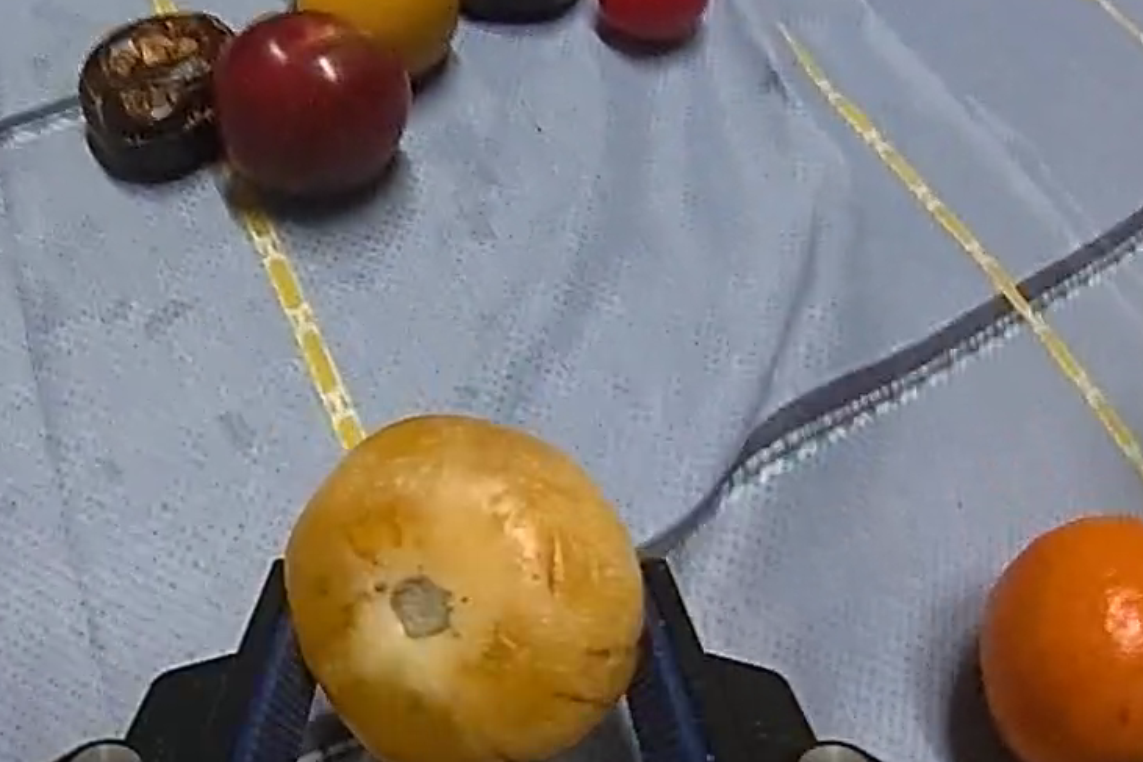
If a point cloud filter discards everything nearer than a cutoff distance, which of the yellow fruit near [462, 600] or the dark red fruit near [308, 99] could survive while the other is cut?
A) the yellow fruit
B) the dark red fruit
B
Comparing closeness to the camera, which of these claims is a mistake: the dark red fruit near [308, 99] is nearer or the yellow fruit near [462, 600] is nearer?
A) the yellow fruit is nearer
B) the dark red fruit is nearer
B
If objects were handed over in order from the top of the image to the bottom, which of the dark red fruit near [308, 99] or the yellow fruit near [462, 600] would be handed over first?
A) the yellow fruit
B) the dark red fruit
B
